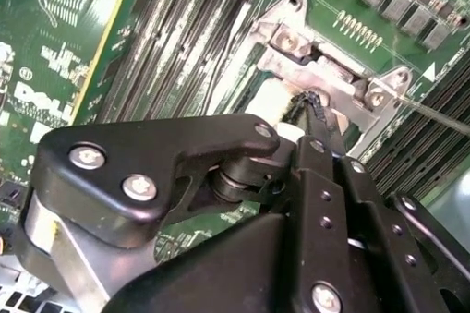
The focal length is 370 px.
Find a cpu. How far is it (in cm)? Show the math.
Pixel: (270, 99)
Opposite edges: (256, 92), (286, 109)
Size in pixels = sqrt((286 - 256)^2 + (109 - 92)^2) = 34 px
Actual size: about 1.5 cm
Depth = focal length * actual size / size in pixels = 370 * 1.5 / 34 = 16.3 cm
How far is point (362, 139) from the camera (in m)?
0.174
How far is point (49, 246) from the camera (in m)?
0.076
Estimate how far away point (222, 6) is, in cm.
14.4
